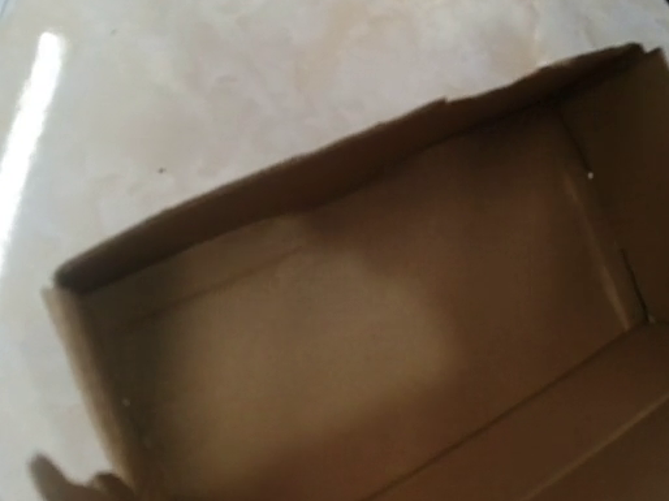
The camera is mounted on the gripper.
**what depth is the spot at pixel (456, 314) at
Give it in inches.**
8.3 in

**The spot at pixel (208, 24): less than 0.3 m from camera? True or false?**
true

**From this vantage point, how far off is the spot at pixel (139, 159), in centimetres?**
20.0 cm

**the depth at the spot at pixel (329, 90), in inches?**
8.7 in

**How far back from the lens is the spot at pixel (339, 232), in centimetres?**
20.4 cm

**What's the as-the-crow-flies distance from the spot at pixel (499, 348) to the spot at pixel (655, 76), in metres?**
0.103 m

